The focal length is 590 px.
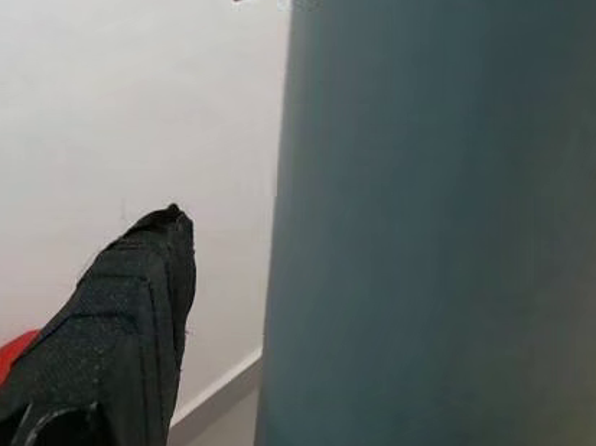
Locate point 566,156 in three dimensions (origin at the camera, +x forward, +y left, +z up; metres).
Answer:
(0.045, -0.021, 0.005)

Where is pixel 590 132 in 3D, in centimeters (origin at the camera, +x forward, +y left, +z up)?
(4.5, -2.2, 0.7)

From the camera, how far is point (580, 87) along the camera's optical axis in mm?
43

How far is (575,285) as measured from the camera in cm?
5.1

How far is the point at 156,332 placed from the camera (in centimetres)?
8.0

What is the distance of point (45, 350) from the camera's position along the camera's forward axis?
0.069 m

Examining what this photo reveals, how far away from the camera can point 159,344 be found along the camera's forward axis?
0.081m

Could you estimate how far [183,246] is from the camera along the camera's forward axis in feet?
0.327

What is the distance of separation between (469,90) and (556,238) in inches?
0.57

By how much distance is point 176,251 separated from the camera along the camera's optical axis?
94mm

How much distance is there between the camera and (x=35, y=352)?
0.069 m

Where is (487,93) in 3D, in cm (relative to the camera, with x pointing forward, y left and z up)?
(4.4, -1.4, 1.0)

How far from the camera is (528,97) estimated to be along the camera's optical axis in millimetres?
44
